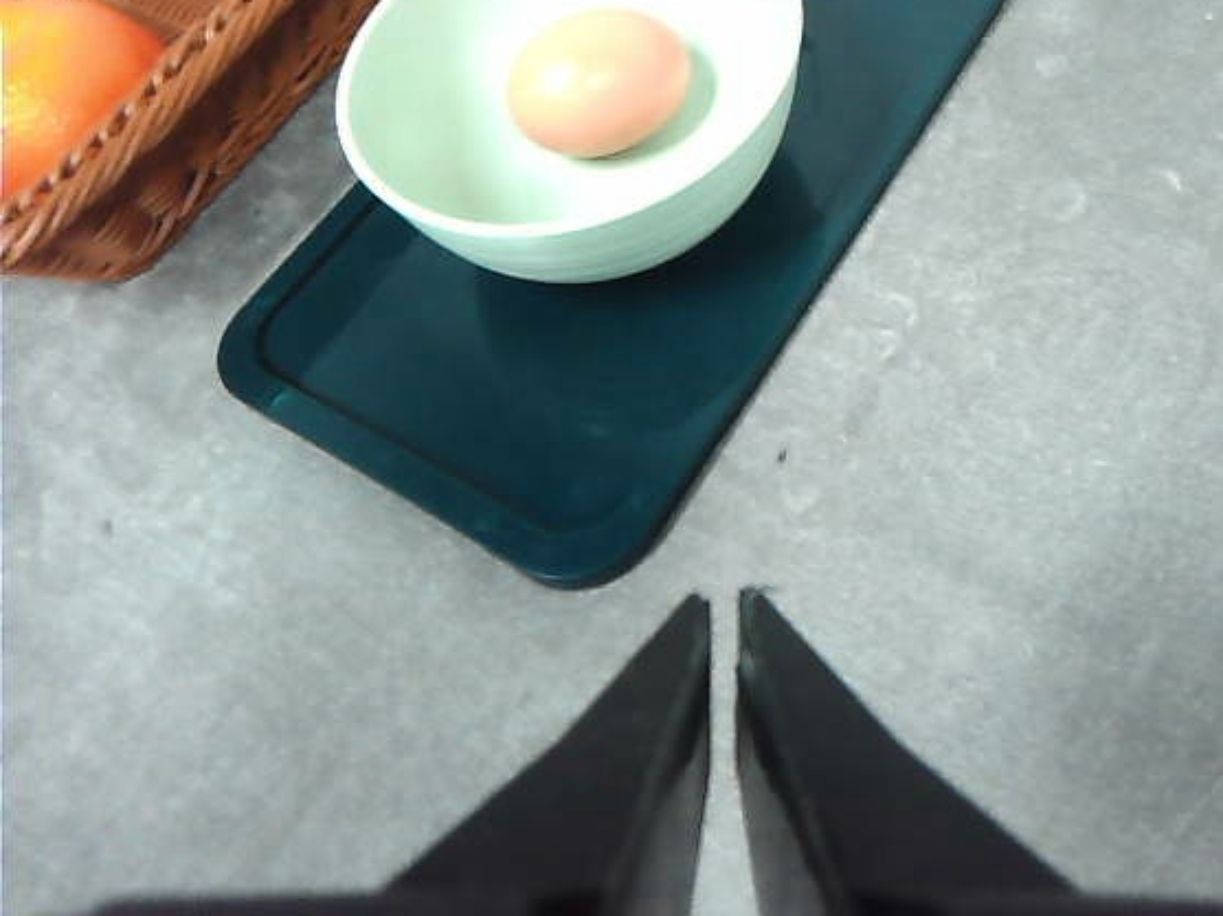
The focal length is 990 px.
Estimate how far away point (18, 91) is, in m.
0.305
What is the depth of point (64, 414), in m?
0.324
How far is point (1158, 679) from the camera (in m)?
0.232
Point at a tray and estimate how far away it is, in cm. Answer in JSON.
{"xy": [543, 416], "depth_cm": 28.9}
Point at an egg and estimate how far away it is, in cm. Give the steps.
Location: (598, 82)
Edge pixels: (510, 83), (688, 83)
Size in the image = 688 − 510 = 178 px
Physical size ≈ 5.5 cm
Depth = focal length × physical size ÷ size in the image = 990 × 5.5 ÷ 178 = 30.6 cm
